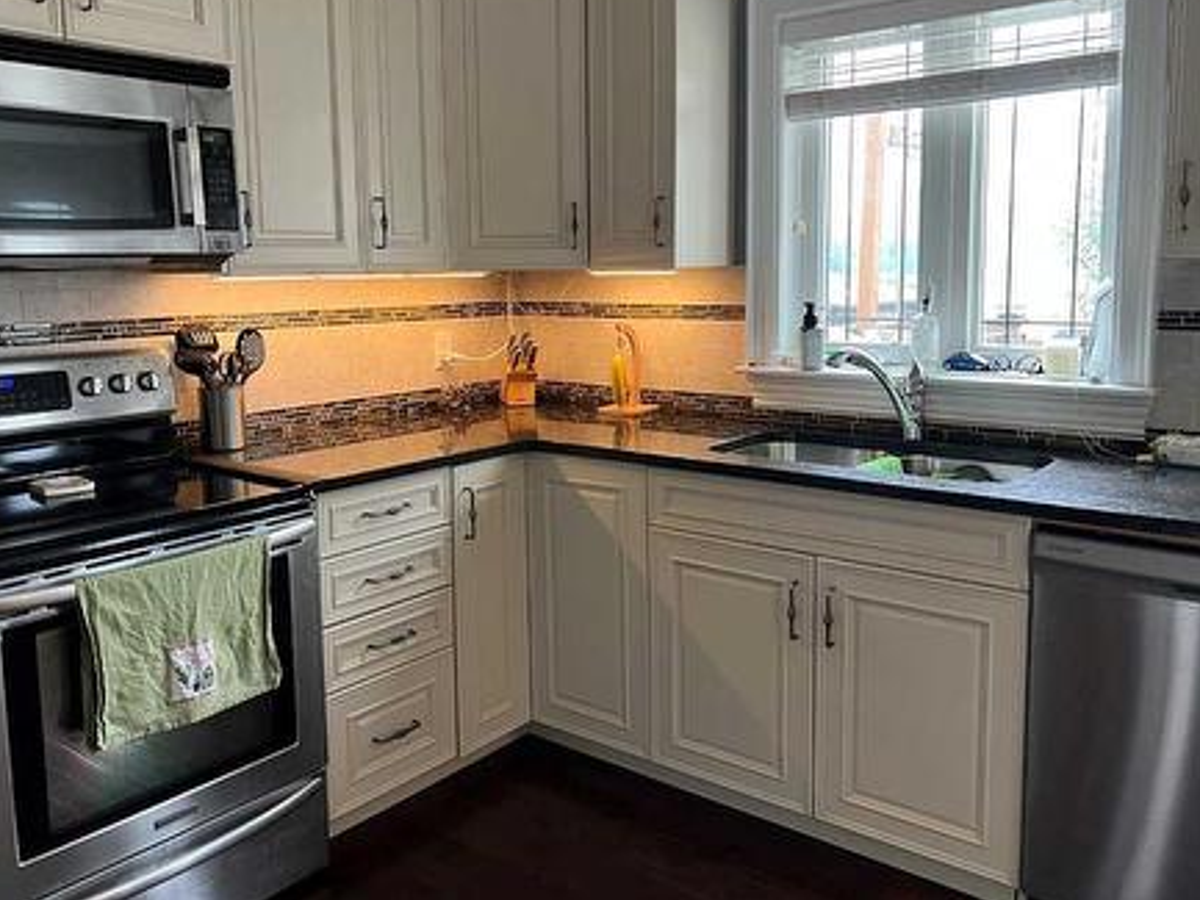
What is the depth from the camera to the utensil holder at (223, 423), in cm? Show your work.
Edges: (221, 384), (224, 453)
True span across the view ≈ 17.7 cm
Apparent span = √((224 − 221)² + (453 − 384)²) = 69 px
Focal length ≈ 1070 px
Distance from the camera = focal length × true span ÷ apparent span = 1070 × 17.7 ÷ 69 = 274.5 cm
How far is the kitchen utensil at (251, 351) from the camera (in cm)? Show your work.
Edges: (245, 328), (254, 375)
True span across the view ≈ 12.6 cm
Apparent span = √((254 − 245)² + (375 − 328)²) = 48 px
Distance from the camera = focal length × true span ÷ apparent span = 1070 × 12.6 ÷ 48 = 280.9 cm
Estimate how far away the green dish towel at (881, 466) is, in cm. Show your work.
Edges: (858, 467), (904, 467)
True span across the view ≈ 11.8 cm
Apparent span = 904 − 858 = 46 px
Distance from the camera = focal length × true span ÷ apparent span = 1070 × 11.8 ÷ 46 = 274.5 cm
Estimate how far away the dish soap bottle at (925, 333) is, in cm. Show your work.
Edges: (924, 286), (926, 371)
True span across the view ≈ 22.8 cm
Apparent span = √((926 − 924)² + (371 − 286)²) = 85 px
Distance from the camera = focal length × true span ÷ apparent span = 1070 × 22.8 ÷ 85 = 287.0 cm
